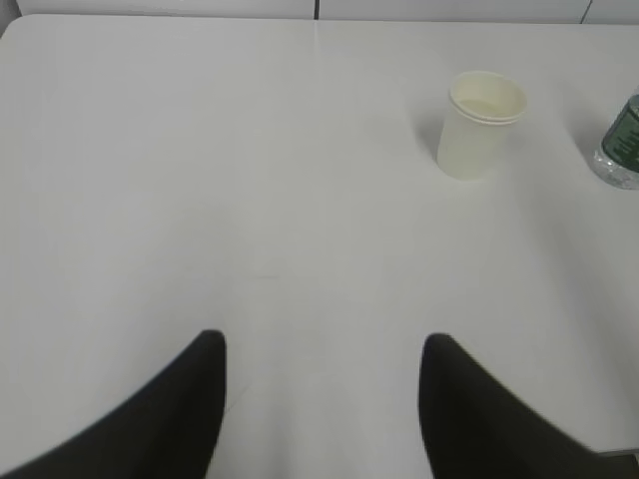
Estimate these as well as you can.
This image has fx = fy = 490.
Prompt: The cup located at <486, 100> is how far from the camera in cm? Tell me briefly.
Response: That's 46.5 centimeters.

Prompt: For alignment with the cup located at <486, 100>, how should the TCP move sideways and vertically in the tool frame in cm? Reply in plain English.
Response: 15.3 centimeters right and 1.4 centimeters up to line up with the cup located at <486, 100>.

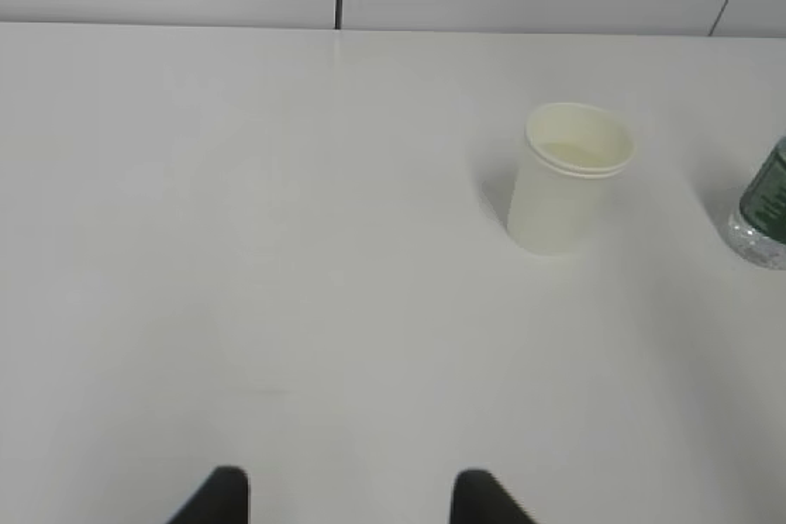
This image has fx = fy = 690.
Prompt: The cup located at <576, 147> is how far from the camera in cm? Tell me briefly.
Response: That's 46.7 centimeters.

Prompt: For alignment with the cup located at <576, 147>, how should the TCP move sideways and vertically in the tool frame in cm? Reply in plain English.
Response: 15.2 centimeters right and 1.0 centimeters up to line up with the cup located at <576, 147>.

